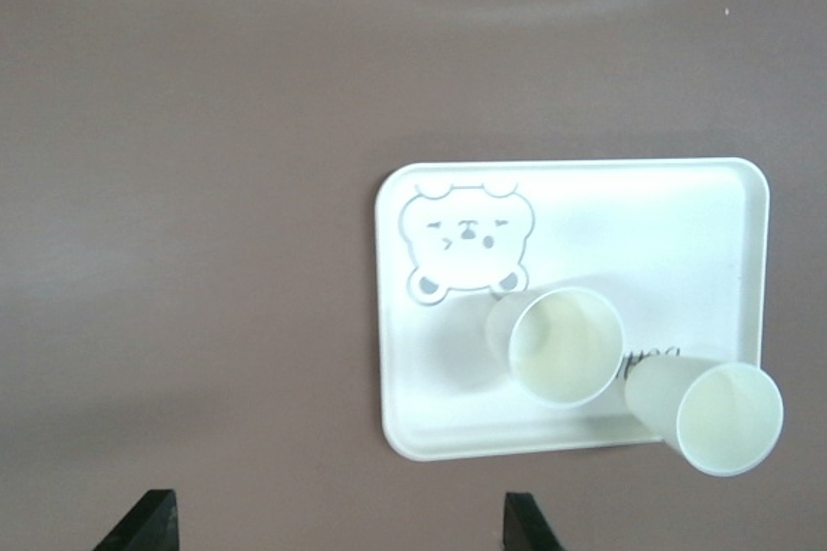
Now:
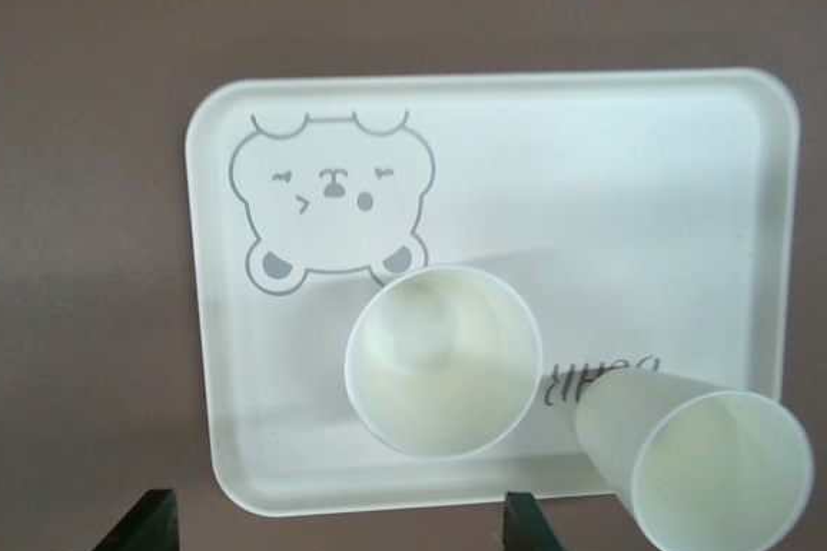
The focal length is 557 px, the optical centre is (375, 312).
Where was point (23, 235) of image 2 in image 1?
[257, 264]
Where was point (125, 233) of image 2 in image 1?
[326, 263]
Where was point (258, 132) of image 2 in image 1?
[419, 195]
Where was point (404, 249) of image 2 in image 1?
[513, 274]
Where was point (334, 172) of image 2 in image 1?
[468, 222]
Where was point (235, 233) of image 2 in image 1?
[401, 263]
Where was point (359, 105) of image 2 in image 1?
[486, 178]
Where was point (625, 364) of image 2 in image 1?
[657, 352]
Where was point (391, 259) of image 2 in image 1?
[504, 281]
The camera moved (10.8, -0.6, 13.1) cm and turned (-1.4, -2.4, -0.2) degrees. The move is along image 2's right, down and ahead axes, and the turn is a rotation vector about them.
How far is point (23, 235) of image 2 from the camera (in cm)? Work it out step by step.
Same point in image 1: (257, 264)
Lens distortion: small
With the camera's turn undone = (257, 264) rotated by (1.4, 2.4, 0.2) degrees = (281, 250)
Shift in x = 281 - 23 = 258 px
Pixels from centre = 281 - 375 = -94 px
Depth = (focal length * move right - pixels from centre * move ahead) / shift = (557 * 10.8 - (-94) * 13.1) / 258 = (6015.6 - (-1231.4)) / 258 = 7247 / 258 = 28.1 cm
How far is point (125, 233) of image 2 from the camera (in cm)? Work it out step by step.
Same point in image 1: (326, 263)
Lens distortion: small
With the camera's turn undone = (326, 263) rotated by (1.4, 2.4, 0.2) degrees = (350, 249)
Shift in x = 350 - 125 = 225 px
Pixels from centre = 350 - 375 = -25 px
Depth = (focal length * move right - pixels from centre * move ahead) / shift = (557 * 10.8 - (-25) * 13.1) / 225 = (6015.6 - (-327.5)) / 225 = 6343.1 / 225 = 28.2 cm
